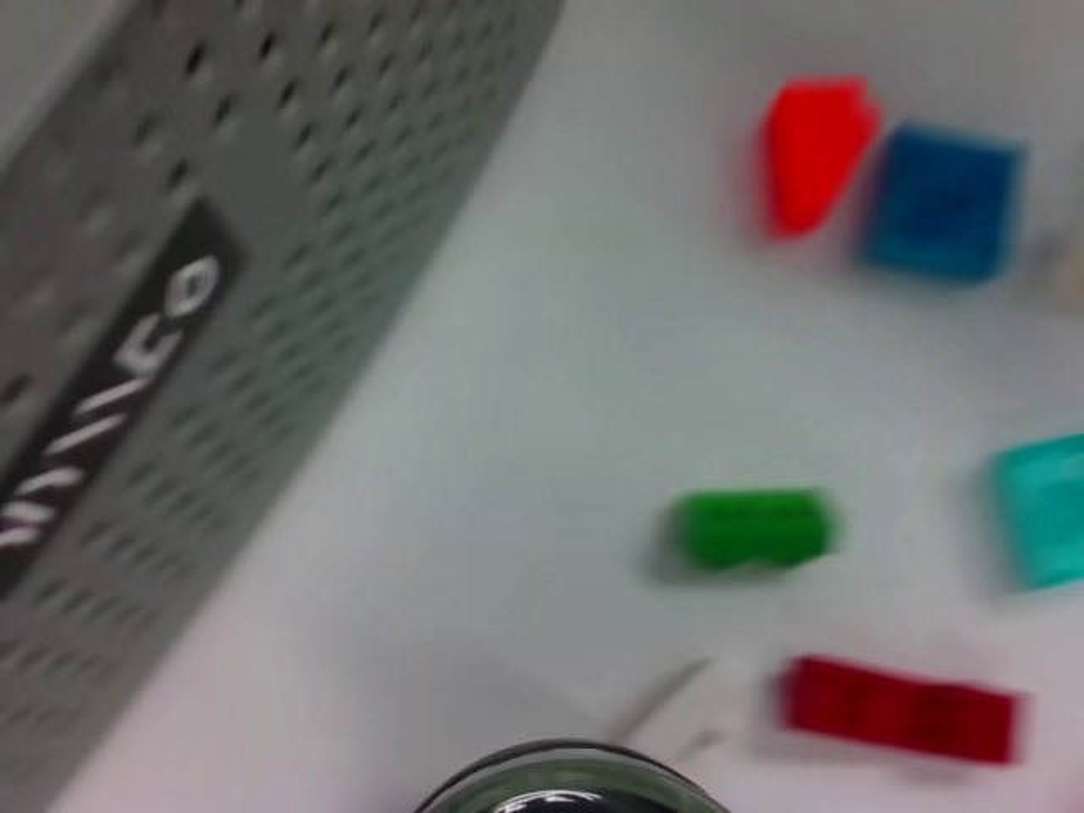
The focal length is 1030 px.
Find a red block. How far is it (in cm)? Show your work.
Location: (815, 149)
Edges: (819, 78), (819, 224)
Size in the image = 224 - 78 = 146 px
Physical size ≈ 3.8 cm
Distance from the camera = focal length * physical size / size in the image = 1030 * 3.8 / 146 = 26.8 cm
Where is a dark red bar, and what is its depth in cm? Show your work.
Location: (898, 708)
Edges: (779, 689), (1021, 732)
Size in the image = sqrt((1021 - 779)^2 + (732 - 689)^2) = 246 px
Physical size ≈ 5.6 cm
Distance from the camera = focal length * physical size / size in the image = 1030 * 5.6 / 246 = 23.4 cm
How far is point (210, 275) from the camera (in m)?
0.15
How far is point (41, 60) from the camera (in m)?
0.09
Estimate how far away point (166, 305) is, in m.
0.14
